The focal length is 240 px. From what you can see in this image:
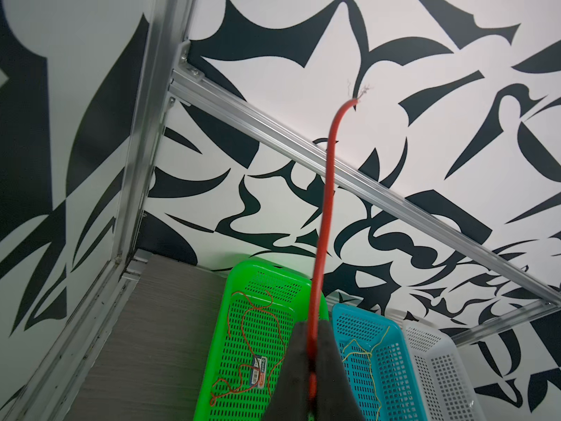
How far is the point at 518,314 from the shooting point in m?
0.757

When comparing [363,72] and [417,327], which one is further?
[417,327]

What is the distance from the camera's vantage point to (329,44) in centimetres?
29.5

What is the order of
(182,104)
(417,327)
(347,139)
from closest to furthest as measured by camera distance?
(182,104)
(347,139)
(417,327)

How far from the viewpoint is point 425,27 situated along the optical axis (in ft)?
0.905

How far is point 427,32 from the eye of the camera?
0.278m

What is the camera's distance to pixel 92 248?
16.73 inches

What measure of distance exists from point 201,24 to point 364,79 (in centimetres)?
22.2

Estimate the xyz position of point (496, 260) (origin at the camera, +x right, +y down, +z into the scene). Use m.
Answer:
(0.588, 0.127, 0.581)

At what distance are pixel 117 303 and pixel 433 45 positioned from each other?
668 millimetres

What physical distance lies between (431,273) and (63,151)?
2.611 feet

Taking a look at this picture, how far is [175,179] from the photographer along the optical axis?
1.478ft

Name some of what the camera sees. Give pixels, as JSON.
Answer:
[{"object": "red cable", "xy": [326, 219]}]

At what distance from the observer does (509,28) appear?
10.52 inches

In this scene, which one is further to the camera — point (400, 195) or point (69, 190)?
point (400, 195)

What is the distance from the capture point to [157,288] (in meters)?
0.537

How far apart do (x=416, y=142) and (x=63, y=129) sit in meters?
0.460

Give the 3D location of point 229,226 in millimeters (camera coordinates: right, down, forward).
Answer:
(-107, 32, 533)
